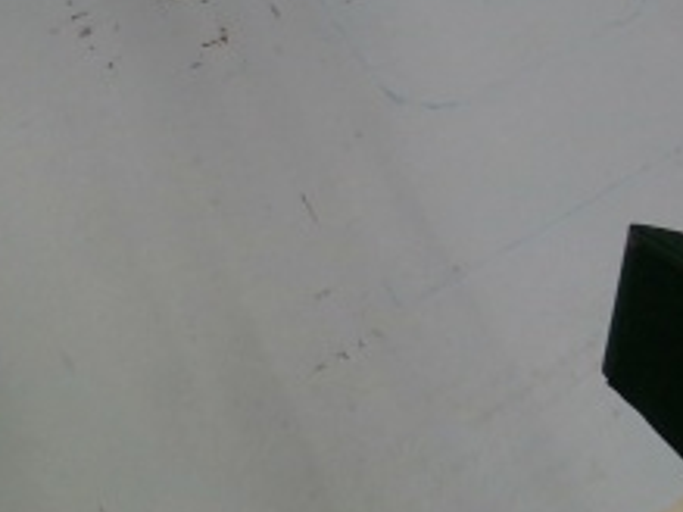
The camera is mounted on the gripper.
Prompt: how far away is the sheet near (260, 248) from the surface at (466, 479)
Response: Roughly 12.7 cm

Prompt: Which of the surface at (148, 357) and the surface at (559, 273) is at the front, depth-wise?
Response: The surface at (148, 357)

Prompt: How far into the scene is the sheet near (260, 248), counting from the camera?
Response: Roughly 30.1 cm

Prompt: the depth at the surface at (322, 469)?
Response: Roughly 28.1 cm

